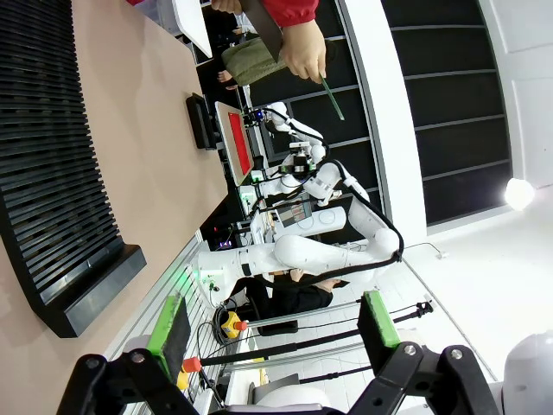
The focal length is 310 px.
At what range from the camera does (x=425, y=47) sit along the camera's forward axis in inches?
168.69

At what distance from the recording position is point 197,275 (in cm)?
101.8

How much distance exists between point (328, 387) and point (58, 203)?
307.3 centimetres

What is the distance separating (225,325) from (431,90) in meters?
5.06

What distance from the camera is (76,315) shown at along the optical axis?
0.24 meters

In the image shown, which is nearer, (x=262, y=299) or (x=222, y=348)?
(x=222, y=348)

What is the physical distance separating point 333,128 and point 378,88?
96.8 cm

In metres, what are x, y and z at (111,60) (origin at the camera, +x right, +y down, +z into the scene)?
(-0.299, -0.275, 0.465)

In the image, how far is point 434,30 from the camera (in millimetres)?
4180

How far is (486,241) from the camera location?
4.36 metres

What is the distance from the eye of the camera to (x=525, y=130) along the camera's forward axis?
418.5 centimetres

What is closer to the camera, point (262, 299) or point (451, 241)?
point (262, 299)

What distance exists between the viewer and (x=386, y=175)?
4817 mm

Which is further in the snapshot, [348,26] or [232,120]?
[348,26]

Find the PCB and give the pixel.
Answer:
(331, 94)

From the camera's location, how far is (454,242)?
4736 mm

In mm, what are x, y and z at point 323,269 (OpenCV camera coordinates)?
(163, 196, 1058)

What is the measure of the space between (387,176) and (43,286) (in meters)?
5.05
